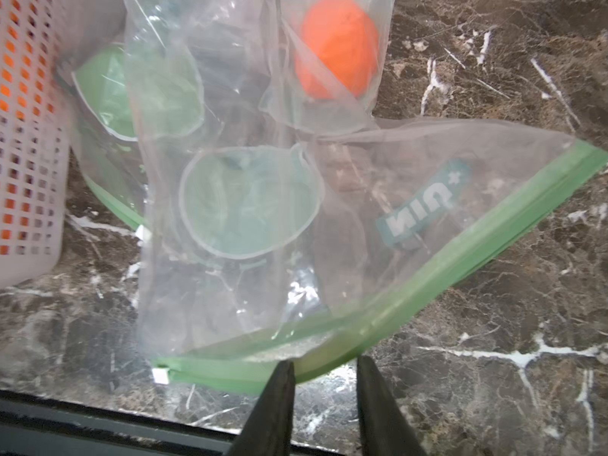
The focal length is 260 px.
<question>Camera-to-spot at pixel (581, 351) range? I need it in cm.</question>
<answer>22.7</answer>
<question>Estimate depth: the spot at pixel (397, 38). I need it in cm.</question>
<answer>26.9</answer>
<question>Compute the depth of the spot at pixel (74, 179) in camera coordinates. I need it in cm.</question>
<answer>27.1</answer>
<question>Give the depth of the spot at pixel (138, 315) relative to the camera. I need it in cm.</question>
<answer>25.5</answer>
